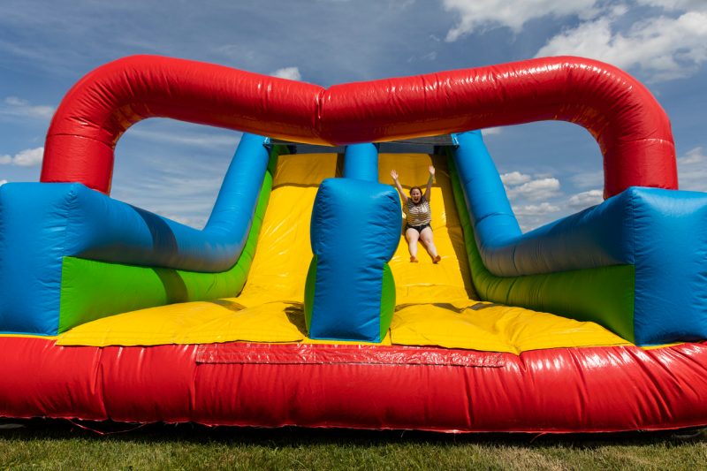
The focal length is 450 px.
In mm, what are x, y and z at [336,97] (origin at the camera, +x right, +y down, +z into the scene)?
(-88, -700, 2264)

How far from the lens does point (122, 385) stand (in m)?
1.71

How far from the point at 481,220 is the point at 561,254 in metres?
1.71

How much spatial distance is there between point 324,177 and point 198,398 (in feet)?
12.6

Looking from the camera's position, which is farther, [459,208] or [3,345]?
[459,208]

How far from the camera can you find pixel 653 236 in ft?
5.82

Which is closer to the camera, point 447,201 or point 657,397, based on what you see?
point 657,397

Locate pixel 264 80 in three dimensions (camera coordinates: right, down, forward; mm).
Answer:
(-452, -788, 2270)

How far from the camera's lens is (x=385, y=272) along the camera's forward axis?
6.60 ft

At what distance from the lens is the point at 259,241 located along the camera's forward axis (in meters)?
4.54

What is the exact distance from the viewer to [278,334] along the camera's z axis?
182cm

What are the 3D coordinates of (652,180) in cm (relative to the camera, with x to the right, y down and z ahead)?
(140, -26, 209)

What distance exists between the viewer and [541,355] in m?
1.71

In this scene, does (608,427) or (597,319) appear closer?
(608,427)

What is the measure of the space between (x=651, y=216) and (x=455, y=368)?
100 centimetres

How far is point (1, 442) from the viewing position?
166 centimetres

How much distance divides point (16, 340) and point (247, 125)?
140 centimetres

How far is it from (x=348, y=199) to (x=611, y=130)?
139 cm

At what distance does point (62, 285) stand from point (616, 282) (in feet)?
7.66

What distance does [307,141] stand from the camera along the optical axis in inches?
97.3

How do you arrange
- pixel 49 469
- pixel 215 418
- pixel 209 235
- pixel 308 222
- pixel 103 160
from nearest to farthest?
1. pixel 49 469
2. pixel 215 418
3. pixel 103 160
4. pixel 209 235
5. pixel 308 222

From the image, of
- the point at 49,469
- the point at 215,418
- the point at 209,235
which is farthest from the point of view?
the point at 209,235

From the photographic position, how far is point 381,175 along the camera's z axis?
540 cm
